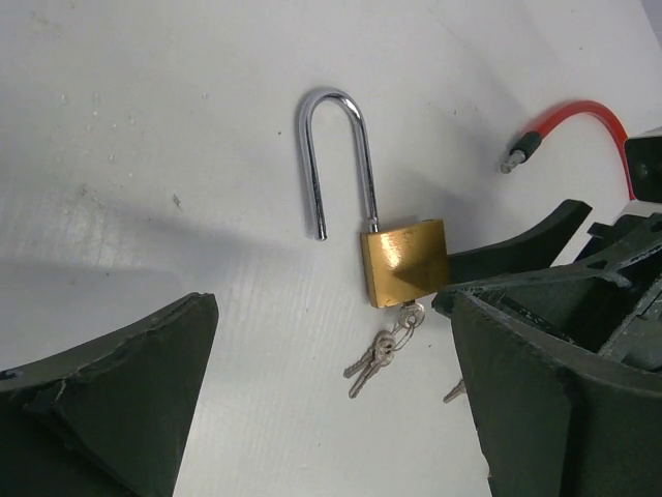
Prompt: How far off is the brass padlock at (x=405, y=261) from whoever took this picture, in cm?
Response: Somewhere near 24.4cm.

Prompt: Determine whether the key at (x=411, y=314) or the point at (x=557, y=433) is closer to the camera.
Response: The point at (x=557, y=433) is closest.

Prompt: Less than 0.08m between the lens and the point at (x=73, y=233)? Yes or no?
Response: no

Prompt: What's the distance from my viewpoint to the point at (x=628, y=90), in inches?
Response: It's about 19.8in away.

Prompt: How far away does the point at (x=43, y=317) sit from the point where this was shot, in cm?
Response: 14.7cm, roughly.

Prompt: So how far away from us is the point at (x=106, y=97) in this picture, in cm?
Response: It's 15.4cm away.

